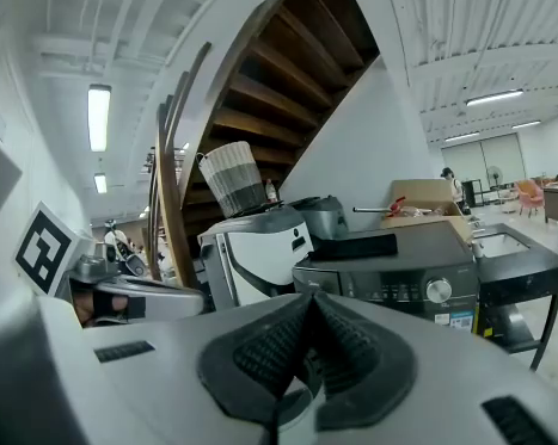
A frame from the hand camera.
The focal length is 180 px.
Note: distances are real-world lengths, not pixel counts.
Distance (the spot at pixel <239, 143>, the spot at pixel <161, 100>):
1.3 meters
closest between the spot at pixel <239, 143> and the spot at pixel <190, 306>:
The spot at pixel <190, 306>
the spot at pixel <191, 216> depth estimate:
1.9 meters
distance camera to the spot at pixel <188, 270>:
1.7 meters
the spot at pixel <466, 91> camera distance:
1.6 meters
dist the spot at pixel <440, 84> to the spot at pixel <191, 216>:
4.0 meters
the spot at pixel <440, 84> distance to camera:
1.6 meters
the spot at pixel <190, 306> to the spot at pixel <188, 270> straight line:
1.7 meters
